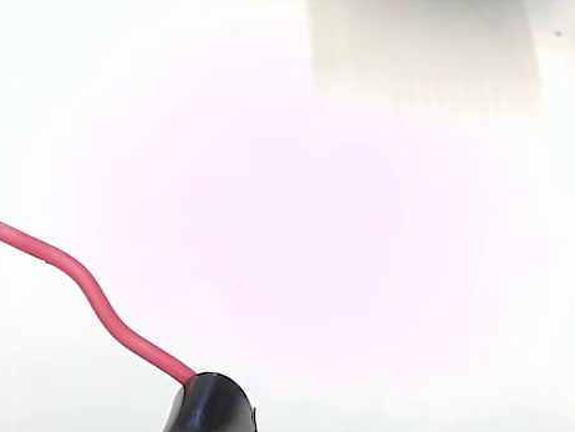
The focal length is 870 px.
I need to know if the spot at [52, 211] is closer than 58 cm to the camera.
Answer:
Yep.
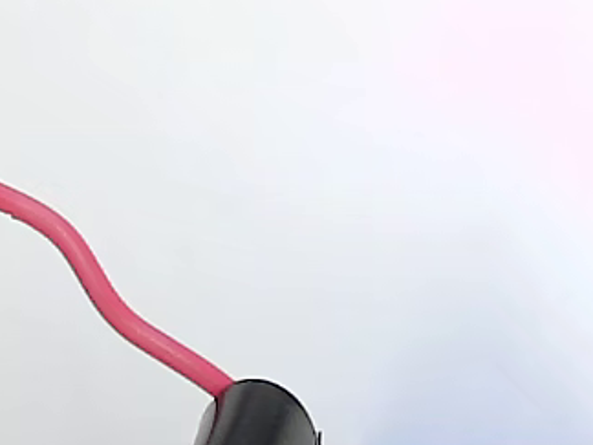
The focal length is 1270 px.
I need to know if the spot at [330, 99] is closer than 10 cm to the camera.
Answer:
Nope.
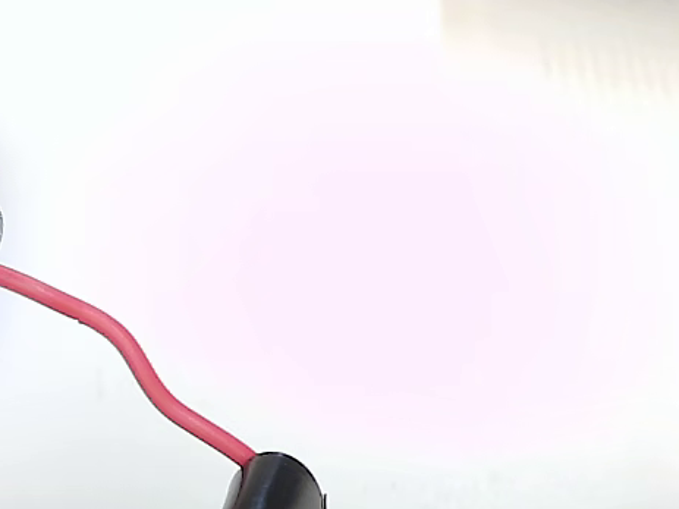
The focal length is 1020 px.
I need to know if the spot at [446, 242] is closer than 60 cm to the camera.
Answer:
Yep.
